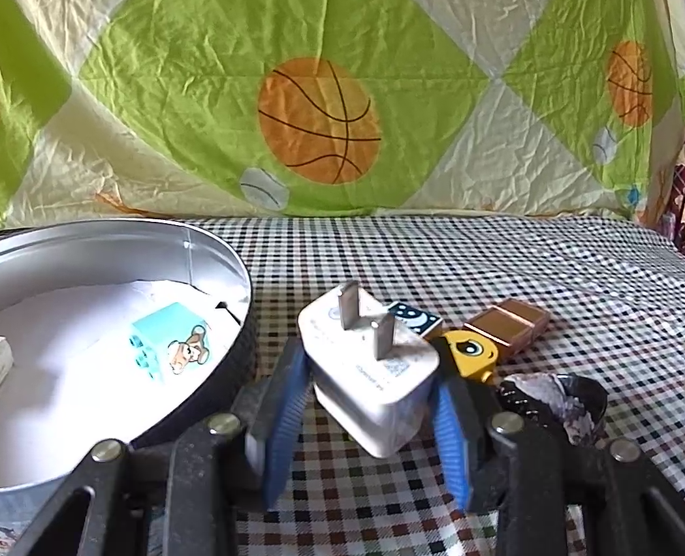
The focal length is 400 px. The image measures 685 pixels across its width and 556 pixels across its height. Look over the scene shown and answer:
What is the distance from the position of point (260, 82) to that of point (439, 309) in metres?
0.32

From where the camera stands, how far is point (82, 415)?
0.599 ft

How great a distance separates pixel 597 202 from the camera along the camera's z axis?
23.20 inches

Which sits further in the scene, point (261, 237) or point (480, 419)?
point (261, 237)

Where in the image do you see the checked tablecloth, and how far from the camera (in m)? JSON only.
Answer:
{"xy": [377, 552], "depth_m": 0.140}

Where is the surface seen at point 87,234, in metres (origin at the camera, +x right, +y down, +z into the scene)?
(-0.217, -0.032, 0.289)

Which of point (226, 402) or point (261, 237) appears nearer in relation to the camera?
point (226, 402)

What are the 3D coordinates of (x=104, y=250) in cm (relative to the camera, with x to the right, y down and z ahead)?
(-20.4, -1.9, 29.8)

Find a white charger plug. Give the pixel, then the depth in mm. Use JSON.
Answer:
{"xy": [371, 376], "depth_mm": 96}

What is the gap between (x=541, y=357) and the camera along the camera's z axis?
0.886ft

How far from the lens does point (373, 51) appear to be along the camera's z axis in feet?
1.40

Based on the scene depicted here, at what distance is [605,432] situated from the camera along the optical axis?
19.4 cm

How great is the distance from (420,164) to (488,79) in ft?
0.52

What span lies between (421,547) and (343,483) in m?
0.05

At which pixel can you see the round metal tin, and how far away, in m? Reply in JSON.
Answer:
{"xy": [221, 258], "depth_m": 0.273}

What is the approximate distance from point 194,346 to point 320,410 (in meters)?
0.08

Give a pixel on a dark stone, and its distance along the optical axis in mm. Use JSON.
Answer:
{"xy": [554, 402], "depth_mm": 184}

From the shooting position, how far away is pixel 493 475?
66 mm

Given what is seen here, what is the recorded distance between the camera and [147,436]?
4.40 inches

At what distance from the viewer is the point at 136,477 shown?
6.8 centimetres

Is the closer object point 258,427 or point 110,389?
point 258,427
